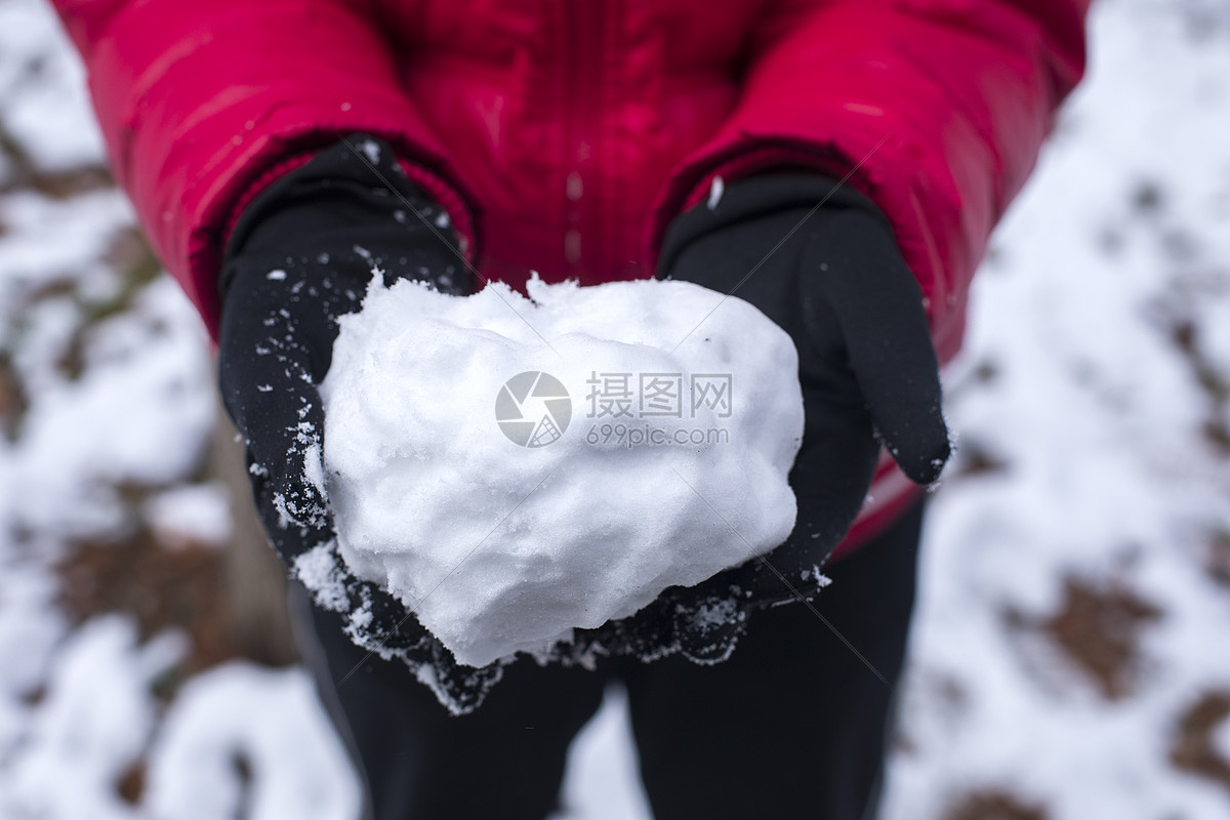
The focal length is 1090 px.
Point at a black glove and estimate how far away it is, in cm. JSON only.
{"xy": [291, 362], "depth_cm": 36.7}
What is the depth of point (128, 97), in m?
0.425
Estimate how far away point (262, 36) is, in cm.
41.9
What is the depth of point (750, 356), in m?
0.380
